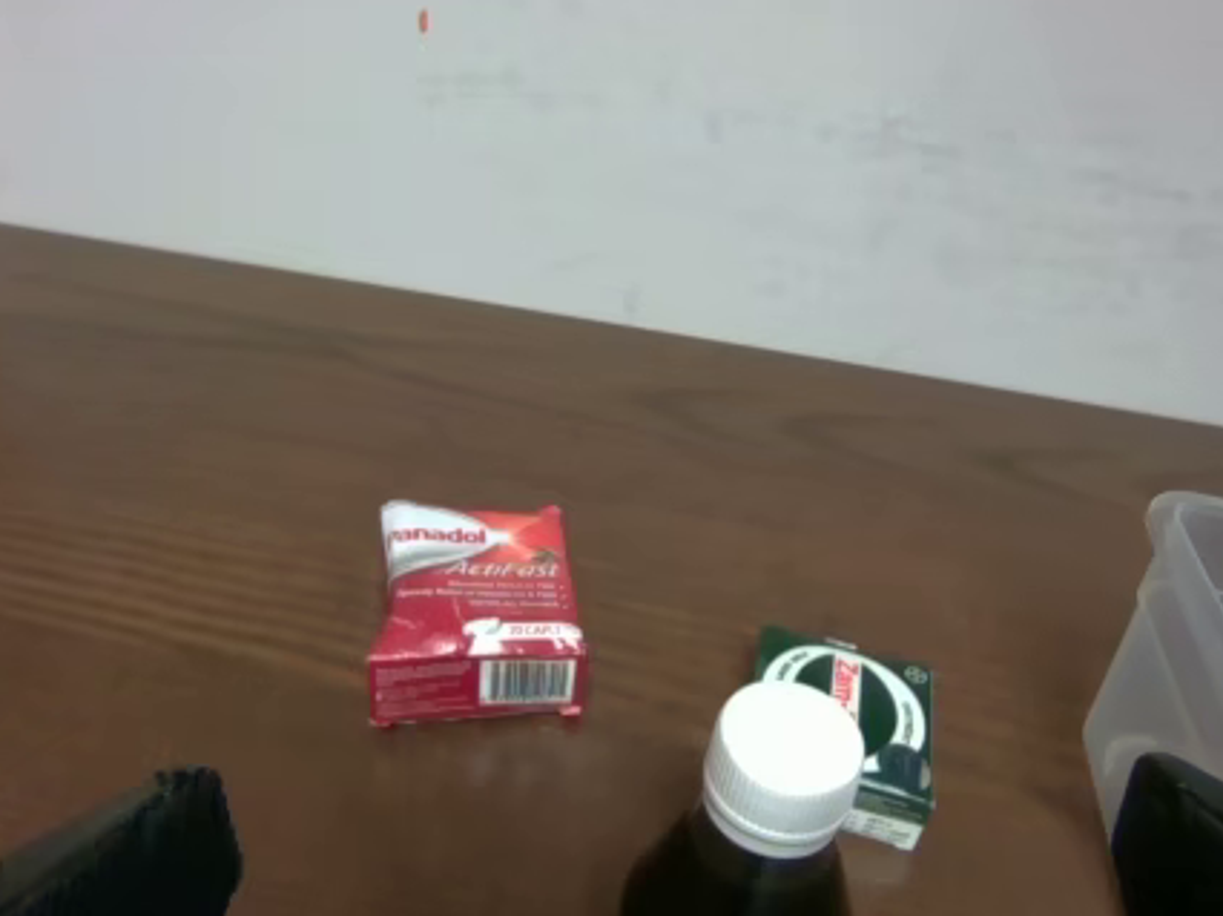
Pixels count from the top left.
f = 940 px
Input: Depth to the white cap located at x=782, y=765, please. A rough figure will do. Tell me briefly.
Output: The white cap located at x=782, y=765 has a depth from the camera of 18 centimeters.
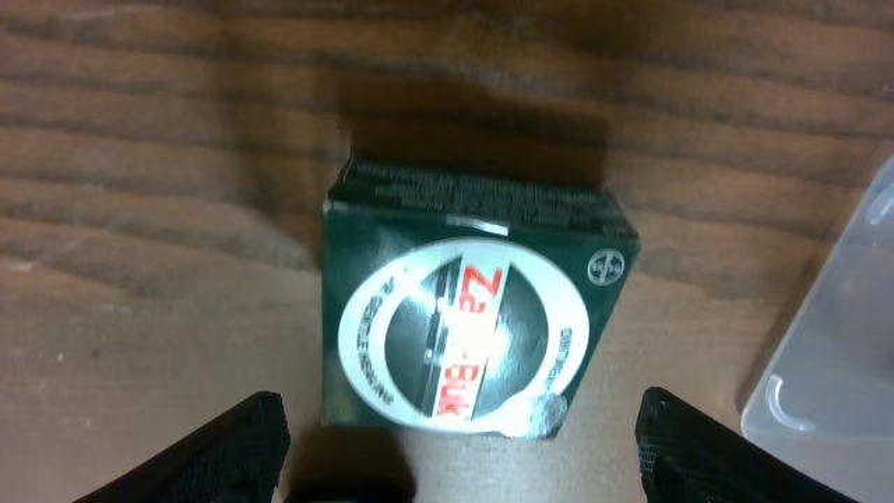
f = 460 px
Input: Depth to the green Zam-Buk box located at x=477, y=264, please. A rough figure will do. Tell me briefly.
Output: The green Zam-Buk box located at x=477, y=264 has a depth from the camera of 9 centimeters.
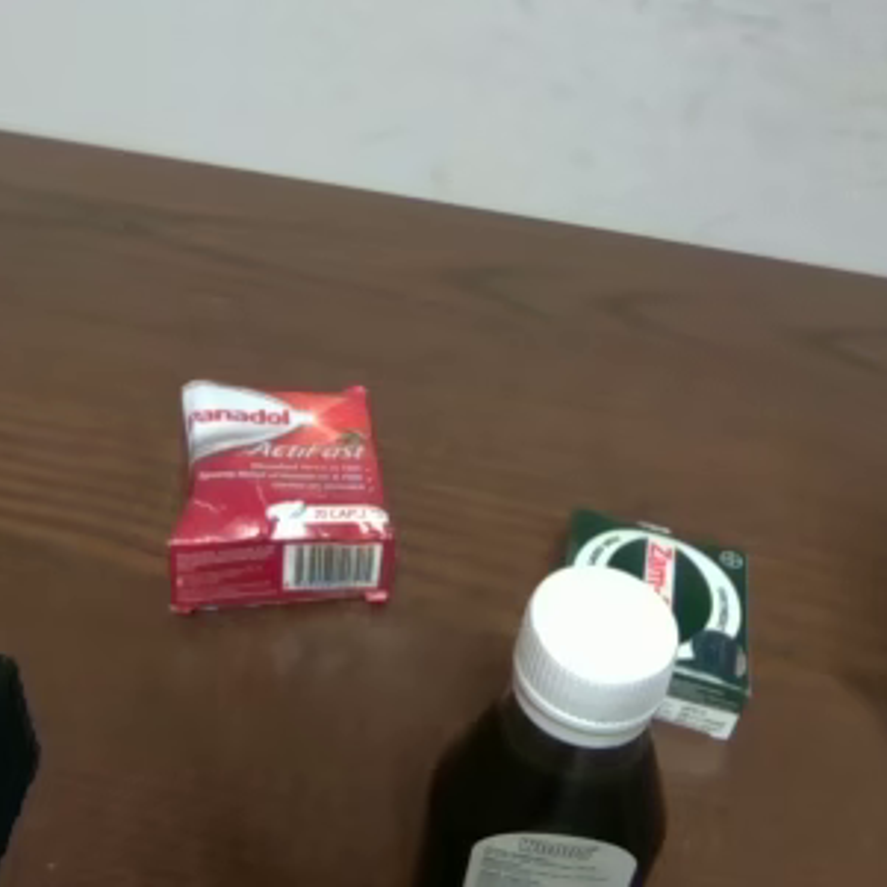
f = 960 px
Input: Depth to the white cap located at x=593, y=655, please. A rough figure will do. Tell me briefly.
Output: The white cap located at x=593, y=655 has a depth from the camera of 17 centimeters.
